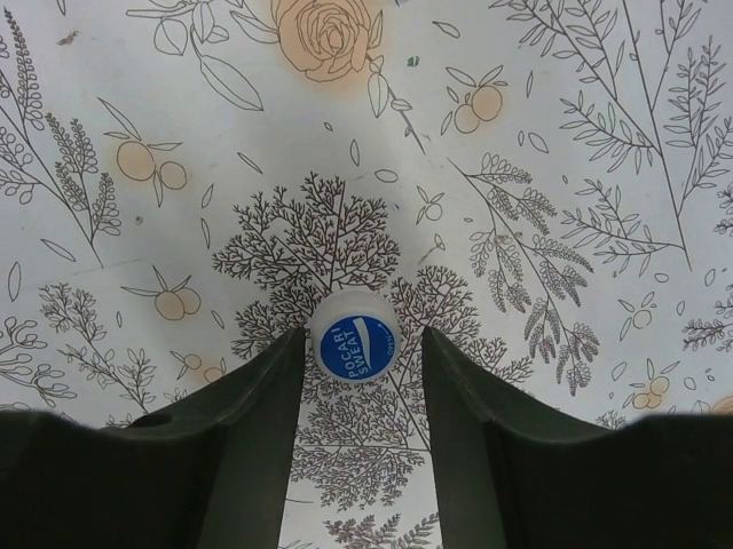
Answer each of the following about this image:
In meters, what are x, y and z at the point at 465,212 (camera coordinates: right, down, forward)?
(0.033, -0.022, 0.150)

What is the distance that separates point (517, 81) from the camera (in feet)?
0.446

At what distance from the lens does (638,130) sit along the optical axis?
5.75 inches

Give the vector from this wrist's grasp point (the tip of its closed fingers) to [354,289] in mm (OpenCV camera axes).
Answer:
(-3, -16, 7)

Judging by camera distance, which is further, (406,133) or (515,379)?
(515,379)

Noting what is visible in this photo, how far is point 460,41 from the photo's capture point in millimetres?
130

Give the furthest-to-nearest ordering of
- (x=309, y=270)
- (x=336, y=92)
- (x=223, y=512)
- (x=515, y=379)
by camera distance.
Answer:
(x=515, y=379) > (x=309, y=270) > (x=336, y=92) > (x=223, y=512)

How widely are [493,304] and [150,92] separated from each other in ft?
0.426

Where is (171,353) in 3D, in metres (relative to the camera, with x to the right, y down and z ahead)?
(-0.069, 0.026, 0.157)

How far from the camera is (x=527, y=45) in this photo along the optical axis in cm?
13.2

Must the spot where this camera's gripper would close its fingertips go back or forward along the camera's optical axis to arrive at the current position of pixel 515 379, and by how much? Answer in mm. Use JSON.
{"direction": "forward", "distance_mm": 30}

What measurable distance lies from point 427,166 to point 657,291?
10.4cm

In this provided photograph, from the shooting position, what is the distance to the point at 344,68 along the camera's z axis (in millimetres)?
129

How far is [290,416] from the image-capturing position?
0.370 feet

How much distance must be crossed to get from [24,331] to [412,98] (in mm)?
147

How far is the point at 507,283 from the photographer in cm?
16.2

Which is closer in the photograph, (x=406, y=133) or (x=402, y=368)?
(x=406, y=133)

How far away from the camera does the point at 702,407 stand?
19.7 centimetres

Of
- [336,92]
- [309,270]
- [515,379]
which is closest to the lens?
[336,92]

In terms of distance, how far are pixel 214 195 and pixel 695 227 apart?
16.8 cm

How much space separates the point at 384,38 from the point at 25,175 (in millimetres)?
111

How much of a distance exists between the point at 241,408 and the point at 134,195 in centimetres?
8.8

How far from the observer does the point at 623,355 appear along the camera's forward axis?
18.1 centimetres

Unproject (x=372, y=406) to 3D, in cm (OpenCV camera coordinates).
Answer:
(0.2, 5.0, 17.6)

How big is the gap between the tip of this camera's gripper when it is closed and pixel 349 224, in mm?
37

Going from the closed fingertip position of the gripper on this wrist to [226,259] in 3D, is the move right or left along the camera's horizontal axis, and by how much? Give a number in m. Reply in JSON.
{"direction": "left", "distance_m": 0.044}

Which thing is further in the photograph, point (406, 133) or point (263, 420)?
point (406, 133)
